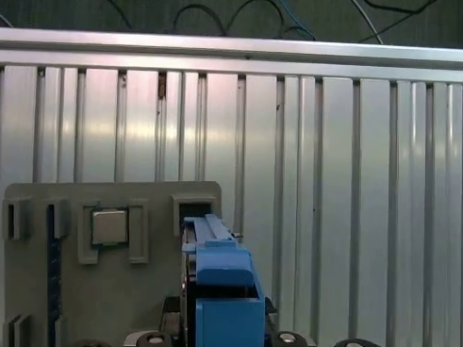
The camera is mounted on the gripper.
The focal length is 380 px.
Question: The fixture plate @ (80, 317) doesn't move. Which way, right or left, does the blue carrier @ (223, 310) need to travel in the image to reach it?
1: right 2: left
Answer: 2: left

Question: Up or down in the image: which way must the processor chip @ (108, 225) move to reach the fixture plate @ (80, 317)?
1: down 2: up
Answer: 1: down

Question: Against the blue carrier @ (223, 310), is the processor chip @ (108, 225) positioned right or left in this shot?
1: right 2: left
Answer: 2: left

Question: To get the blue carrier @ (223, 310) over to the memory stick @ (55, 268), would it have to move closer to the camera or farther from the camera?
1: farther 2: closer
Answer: 1: farther

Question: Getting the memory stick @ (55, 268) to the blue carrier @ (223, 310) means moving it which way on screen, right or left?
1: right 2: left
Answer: 1: right

